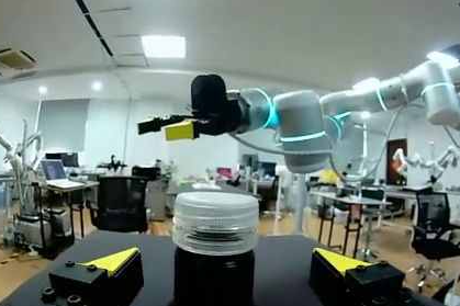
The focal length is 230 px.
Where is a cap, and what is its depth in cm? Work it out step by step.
Location: (212, 222)
Edge pixels: (174, 223), (257, 223)
Size in pixels = 257 - 174 = 83 px
True size ≈ 3.4 cm
Distance from the camera = focal length × true size / size in pixels = 230 × 3.4 / 83 = 9.4 cm
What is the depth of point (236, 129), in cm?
46.2
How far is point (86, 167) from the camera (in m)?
4.188
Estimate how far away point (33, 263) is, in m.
1.523
